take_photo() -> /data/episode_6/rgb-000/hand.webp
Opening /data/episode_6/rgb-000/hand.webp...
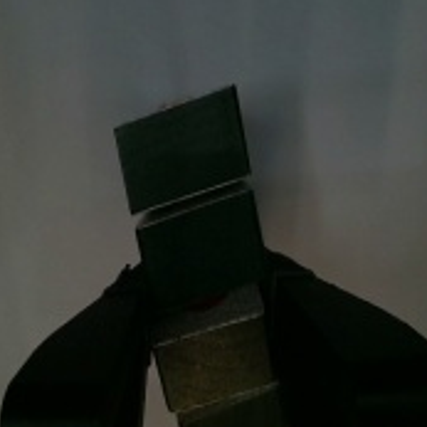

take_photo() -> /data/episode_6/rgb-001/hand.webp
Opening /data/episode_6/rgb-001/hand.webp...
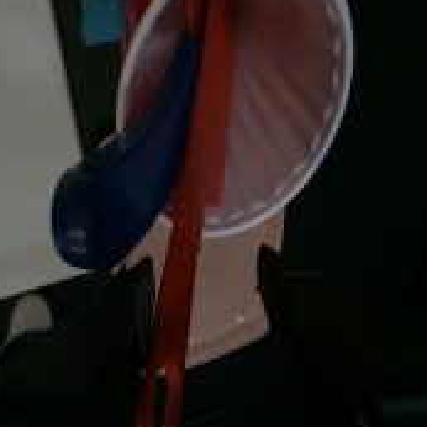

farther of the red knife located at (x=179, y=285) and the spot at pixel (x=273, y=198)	the spot at pixel (x=273, y=198)
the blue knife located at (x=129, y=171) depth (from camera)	0.12 m
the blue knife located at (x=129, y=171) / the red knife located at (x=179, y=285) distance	0.03 m
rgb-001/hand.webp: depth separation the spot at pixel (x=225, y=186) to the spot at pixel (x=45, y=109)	0.03 m
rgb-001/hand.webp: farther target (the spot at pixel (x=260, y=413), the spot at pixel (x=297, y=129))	the spot at pixel (x=260, y=413)
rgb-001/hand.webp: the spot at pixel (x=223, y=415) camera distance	0.48 m
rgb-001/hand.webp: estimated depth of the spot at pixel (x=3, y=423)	0.07 m
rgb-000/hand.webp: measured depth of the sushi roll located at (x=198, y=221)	0.10 m
